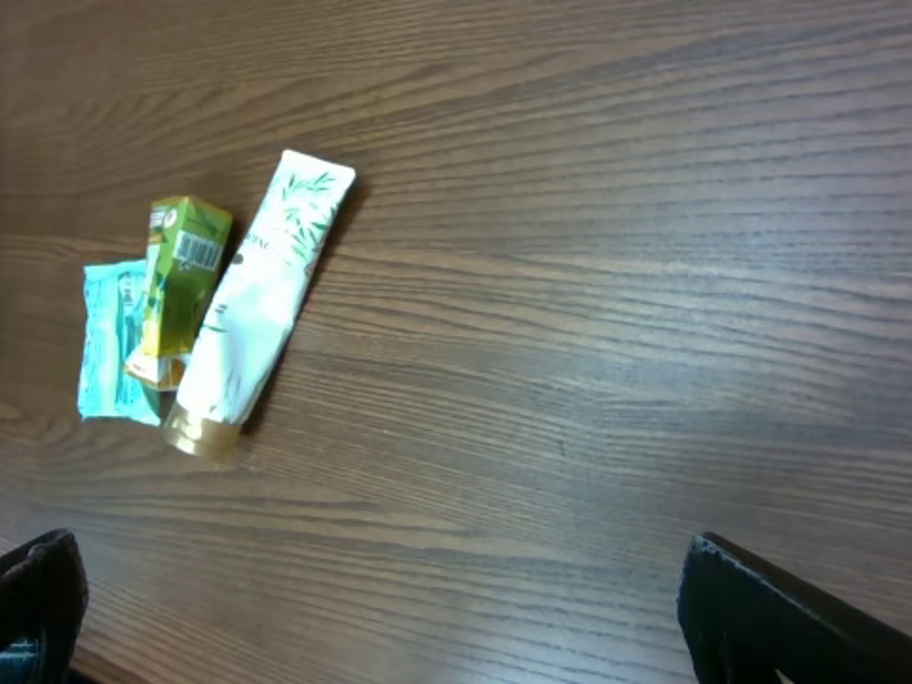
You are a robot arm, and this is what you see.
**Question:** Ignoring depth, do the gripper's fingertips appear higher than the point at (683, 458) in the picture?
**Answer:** no

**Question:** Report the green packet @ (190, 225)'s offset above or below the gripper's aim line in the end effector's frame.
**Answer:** down: 3.2 cm

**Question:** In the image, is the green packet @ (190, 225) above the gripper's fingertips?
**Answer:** yes

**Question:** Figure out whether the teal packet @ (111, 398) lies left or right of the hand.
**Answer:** left

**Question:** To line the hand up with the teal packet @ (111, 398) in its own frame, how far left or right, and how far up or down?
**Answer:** left: 20.5 cm, down: 16.4 cm

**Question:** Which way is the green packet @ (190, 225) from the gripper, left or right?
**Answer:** left

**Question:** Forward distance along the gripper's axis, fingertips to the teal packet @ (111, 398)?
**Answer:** 33.4 cm

